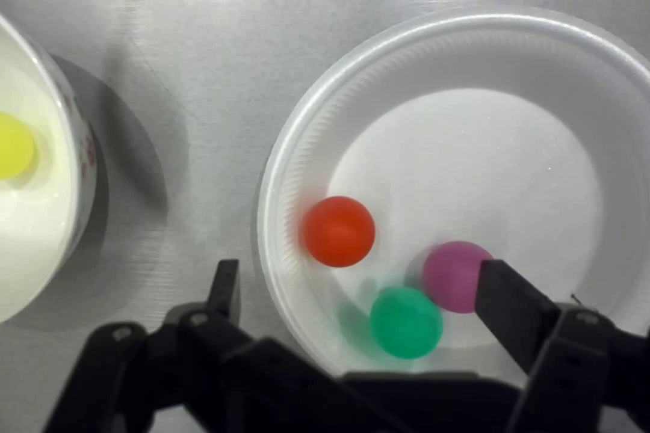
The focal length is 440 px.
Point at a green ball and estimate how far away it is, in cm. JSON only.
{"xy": [406, 323], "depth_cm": 23.3}
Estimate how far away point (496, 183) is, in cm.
25.1
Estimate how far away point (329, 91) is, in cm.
23.4
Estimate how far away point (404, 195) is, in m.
0.26
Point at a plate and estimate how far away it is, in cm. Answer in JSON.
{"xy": [467, 138], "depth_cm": 24.9}
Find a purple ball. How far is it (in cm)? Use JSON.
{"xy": [453, 276], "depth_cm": 22.9}
